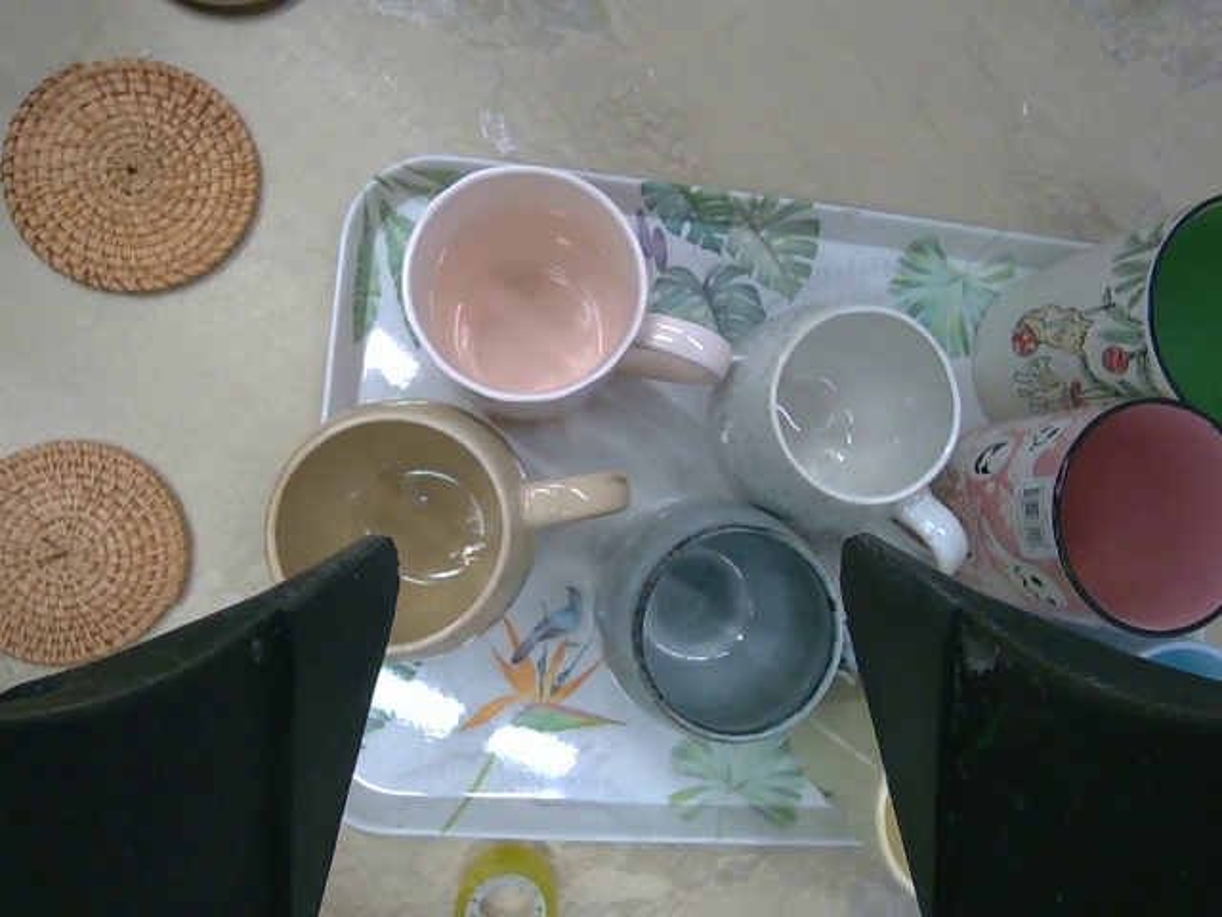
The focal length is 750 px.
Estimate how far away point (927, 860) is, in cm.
10.9
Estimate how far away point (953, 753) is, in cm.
10.0
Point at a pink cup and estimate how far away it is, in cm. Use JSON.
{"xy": [1089, 511], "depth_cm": 34.0}
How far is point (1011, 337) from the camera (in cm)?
35.9
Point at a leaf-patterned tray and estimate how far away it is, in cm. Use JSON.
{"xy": [506, 736], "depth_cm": 35.0}
